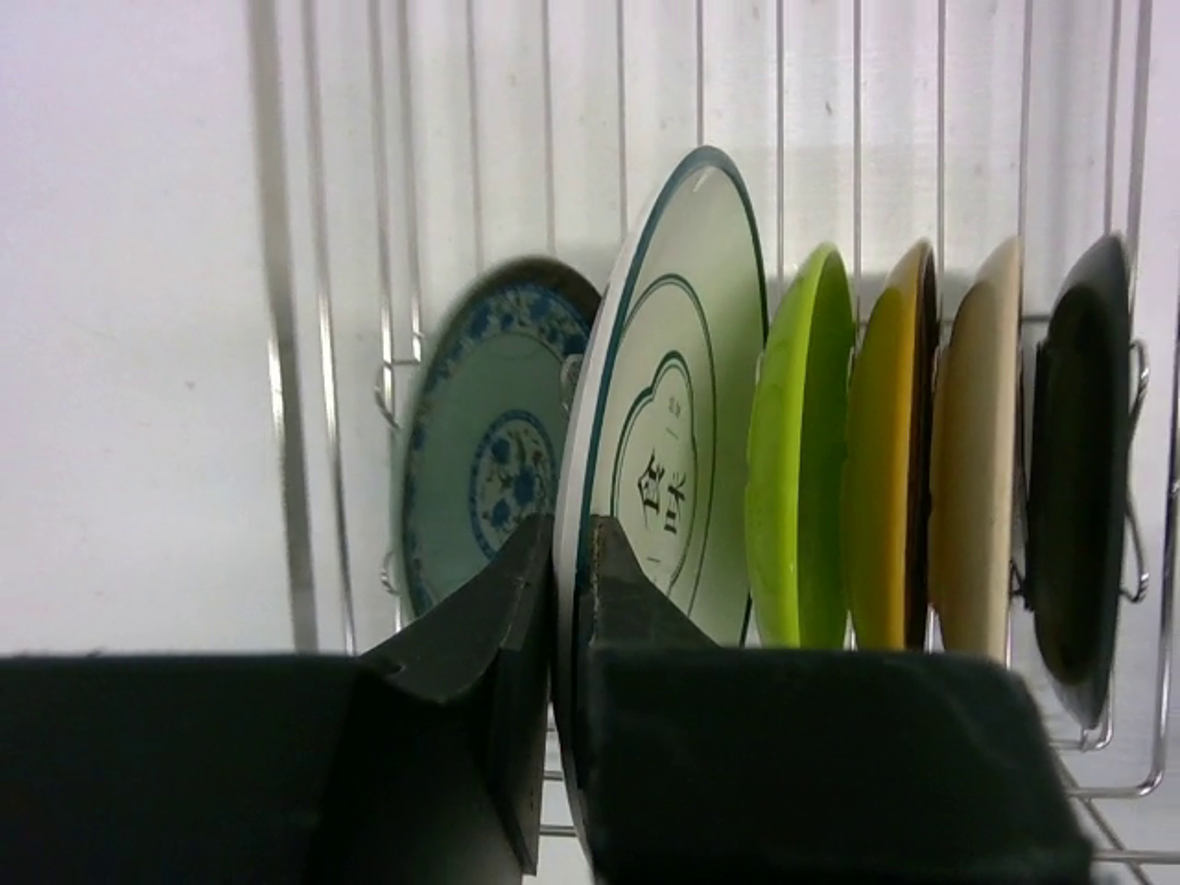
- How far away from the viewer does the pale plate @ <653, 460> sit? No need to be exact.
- about 19 cm
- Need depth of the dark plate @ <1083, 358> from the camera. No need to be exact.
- about 18 cm
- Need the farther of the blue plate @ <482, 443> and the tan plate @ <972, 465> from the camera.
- the blue plate
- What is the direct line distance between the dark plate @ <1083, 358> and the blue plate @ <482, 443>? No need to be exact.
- about 17 cm
